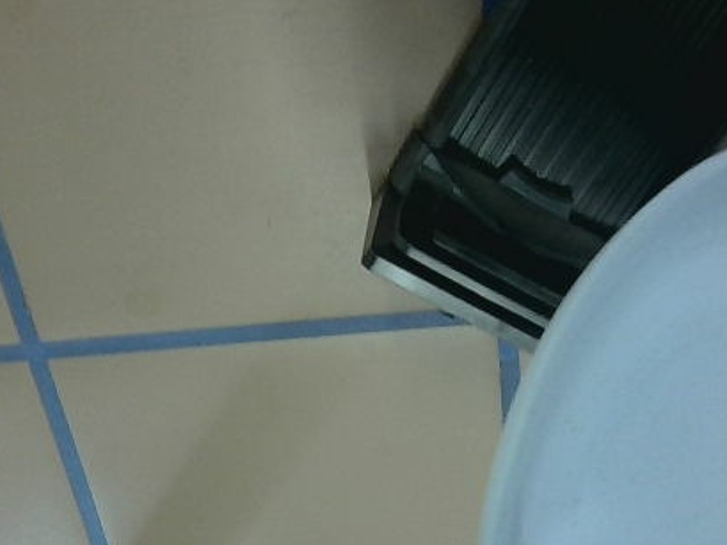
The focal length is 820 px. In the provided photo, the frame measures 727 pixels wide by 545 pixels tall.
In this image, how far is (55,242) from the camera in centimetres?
39.3

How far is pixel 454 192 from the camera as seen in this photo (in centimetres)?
34.7

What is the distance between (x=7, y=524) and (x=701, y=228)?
42.2cm

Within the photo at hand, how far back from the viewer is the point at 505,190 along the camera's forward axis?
0.35 meters

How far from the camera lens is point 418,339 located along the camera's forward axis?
1.321 feet

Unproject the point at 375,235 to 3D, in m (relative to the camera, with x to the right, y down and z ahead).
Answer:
(0.005, -0.014, 0.315)

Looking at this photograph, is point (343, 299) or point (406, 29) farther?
point (343, 299)

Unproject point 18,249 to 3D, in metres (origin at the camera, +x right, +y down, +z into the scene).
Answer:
(-0.161, -0.010, 0.396)

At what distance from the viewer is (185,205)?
0.38 m

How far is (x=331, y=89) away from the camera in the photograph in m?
0.36

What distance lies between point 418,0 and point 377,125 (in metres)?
0.05

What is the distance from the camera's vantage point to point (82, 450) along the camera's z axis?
440mm

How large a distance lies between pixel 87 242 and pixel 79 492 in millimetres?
149

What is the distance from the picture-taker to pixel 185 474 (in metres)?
0.44

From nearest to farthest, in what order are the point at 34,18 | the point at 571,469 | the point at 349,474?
the point at 571,469
the point at 34,18
the point at 349,474

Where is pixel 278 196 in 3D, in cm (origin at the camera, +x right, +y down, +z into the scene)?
(-3.8, -3.4, 37.7)

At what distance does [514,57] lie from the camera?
32.8 centimetres

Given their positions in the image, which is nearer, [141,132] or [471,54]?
[471,54]

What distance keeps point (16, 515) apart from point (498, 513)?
39.2cm

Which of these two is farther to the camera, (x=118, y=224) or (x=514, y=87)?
(x=118, y=224)

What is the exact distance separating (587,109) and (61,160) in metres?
0.23

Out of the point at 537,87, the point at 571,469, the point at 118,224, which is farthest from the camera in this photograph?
the point at 118,224

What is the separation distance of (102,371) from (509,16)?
25.9 cm
